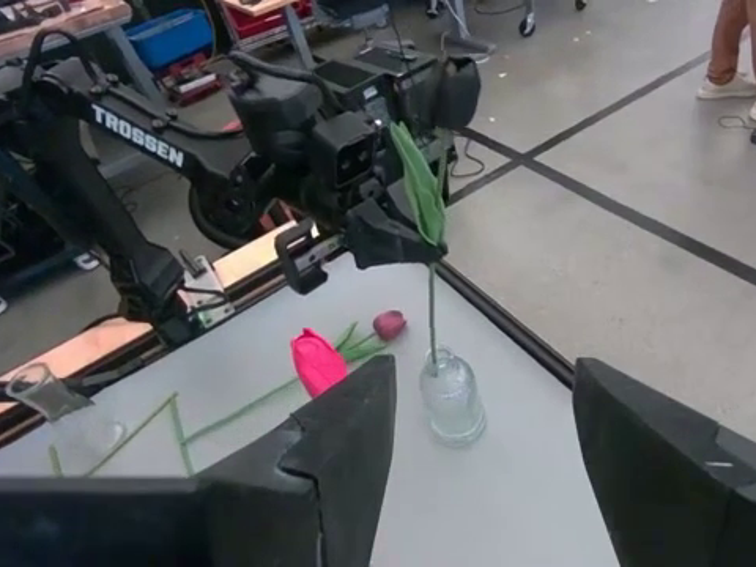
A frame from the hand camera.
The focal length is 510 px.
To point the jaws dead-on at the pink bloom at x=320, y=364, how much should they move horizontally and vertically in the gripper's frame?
8.1 cm to the left, then 9.1 cm down.
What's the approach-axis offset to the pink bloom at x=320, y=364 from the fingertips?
16.6 cm.
